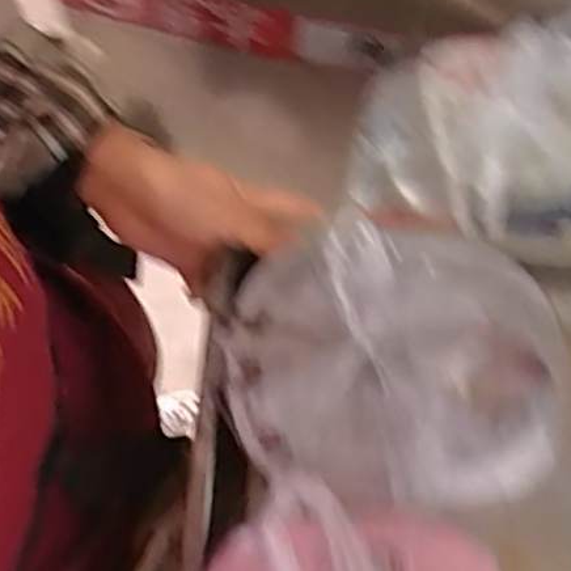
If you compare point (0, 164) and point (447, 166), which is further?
point (447, 166)

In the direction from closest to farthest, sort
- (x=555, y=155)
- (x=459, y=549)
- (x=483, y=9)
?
1. (x=459, y=549)
2. (x=555, y=155)
3. (x=483, y=9)

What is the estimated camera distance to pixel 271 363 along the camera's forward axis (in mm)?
420

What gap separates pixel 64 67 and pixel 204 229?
0.113 metres

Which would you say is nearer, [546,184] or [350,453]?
[350,453]

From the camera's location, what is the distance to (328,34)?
0.667 metres

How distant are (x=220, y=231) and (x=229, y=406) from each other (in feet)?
0.307

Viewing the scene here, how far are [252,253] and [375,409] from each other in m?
0.108

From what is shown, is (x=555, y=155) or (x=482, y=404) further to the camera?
(x=555, y=155)

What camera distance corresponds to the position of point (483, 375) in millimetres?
404

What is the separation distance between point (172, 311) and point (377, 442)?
2.582 feet

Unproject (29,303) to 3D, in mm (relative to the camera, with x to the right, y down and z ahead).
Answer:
(-118, 8, 368)

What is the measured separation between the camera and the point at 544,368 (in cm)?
39.9

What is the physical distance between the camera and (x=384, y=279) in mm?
418

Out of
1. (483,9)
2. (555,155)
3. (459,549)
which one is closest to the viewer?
(459,549)

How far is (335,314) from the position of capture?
41.1 cm

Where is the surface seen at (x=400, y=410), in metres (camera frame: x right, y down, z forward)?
(0.057, 0.062, 0.403)

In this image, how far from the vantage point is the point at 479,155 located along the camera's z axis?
1.708ft

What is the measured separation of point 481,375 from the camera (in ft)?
1.326

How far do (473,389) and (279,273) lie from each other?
118 millimetres

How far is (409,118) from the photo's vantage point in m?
0.559

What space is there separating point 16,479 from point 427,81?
37.2 centimetres

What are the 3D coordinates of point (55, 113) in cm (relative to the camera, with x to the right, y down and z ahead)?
(-11.9, -8.9, 40.0)
